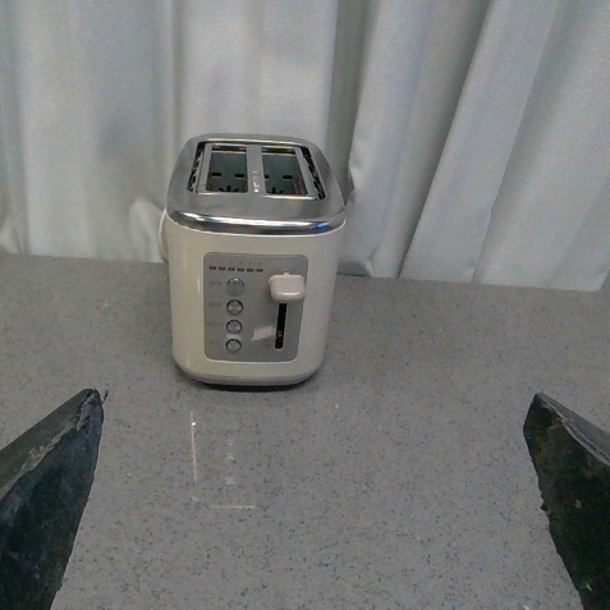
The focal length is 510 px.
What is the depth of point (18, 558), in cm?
7.2
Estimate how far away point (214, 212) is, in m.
0.400
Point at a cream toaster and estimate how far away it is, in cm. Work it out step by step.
Position in the image: (252, 224)
Edges: (164, 253), (336, 267)
Apparent span = sqrt((336 - 164)^2 + (267 - 253)^2) = 173 px
True span ≈ 14.6 cm
Depth = focal length * true span / apparent span = 510 * 14.6 / 173 = 43.0 cm
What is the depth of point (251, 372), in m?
0.475
